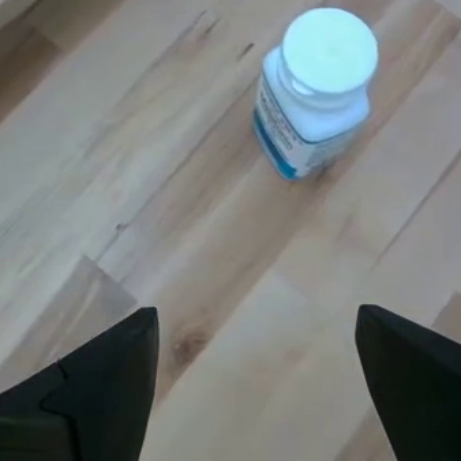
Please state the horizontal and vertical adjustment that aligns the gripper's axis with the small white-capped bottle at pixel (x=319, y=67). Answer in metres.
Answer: 0.030 metres to the right, 0.064 metres up
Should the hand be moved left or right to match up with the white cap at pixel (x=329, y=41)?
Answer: right
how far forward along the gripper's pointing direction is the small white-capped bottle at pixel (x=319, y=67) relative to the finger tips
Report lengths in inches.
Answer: 3.7 inches
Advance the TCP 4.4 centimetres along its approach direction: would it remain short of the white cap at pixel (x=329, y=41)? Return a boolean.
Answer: true
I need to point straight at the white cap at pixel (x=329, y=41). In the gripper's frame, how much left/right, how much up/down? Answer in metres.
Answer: 0.035 metres to the right, 0.074 metres up
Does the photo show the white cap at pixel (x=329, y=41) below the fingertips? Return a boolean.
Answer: false
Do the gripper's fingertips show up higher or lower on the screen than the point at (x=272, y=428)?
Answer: higher
